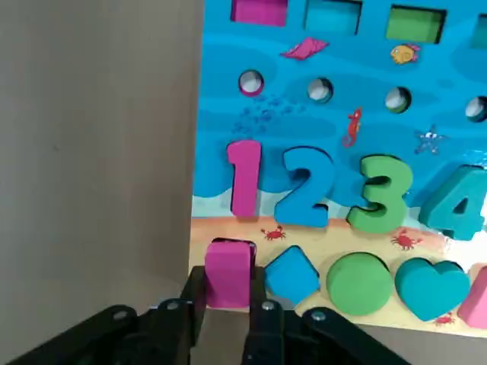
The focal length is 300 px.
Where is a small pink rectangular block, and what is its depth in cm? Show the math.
Pixel: (229, 258)
Endpoints: (229, 241), (229, 307)
Size in the image = 307 − 241 = 66 px
Physical size ≈ 3.3 cm
Distance from the camera = focal length × physical size / size in the image = 300 × 3.3 / 66 = 15.0 cm
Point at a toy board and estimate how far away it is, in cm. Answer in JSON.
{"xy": [342, 129], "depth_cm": 13.7}
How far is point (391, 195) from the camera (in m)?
0.138
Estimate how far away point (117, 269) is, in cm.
16.7
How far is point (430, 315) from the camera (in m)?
0.154
